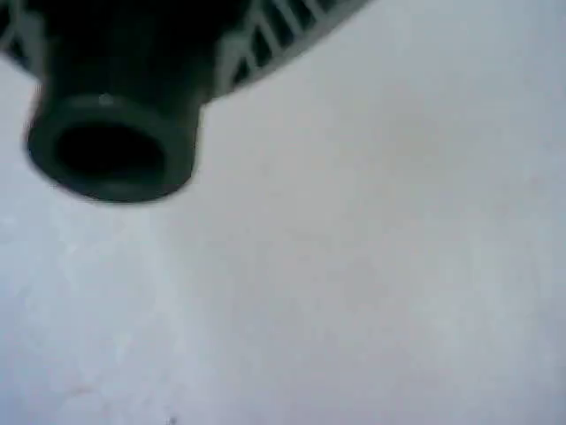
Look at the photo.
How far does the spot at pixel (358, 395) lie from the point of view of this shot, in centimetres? approximately 21.6 centimetres
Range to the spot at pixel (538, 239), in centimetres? approximately 18.6 centimetres
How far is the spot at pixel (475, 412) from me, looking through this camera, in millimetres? approximately 200 millimetres
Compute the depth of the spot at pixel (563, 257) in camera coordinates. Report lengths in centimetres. approximately 18.4 centimetres
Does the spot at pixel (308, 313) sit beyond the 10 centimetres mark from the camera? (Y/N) Y
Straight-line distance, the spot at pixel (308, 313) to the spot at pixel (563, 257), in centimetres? approximately 12.5 centimetres
